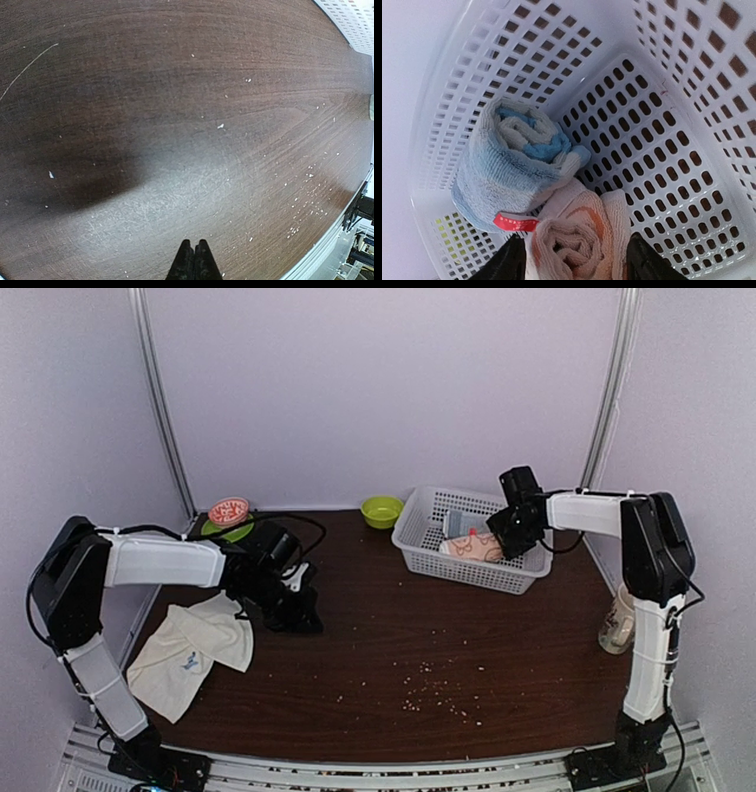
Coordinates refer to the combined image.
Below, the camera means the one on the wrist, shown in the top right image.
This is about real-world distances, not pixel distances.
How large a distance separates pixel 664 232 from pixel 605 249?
48 millimetres

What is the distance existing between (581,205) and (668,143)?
7.2cm

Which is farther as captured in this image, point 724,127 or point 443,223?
point 443,223

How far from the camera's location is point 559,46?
0.120m

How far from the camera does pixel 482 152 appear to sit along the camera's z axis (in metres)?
0.111

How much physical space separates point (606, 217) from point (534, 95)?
0.344 ft

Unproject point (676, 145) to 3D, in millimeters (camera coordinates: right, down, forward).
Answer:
(69, 4, 119)

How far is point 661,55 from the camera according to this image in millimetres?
96

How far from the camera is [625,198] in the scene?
0.139 metres

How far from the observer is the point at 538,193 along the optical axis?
0.414 ft

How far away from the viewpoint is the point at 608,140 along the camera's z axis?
147 millimetres

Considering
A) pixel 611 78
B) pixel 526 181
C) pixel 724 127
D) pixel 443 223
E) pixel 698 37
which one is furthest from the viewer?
pixel 443 223

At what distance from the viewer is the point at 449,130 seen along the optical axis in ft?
0.466

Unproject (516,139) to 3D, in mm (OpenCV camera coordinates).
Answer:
(-35, 0, 123)

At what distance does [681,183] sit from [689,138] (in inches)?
1.25

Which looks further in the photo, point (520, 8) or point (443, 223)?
point (443, 223)

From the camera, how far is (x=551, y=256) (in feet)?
0.327

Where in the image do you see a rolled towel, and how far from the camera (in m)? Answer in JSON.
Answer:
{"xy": [571, 245], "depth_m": 0.113}
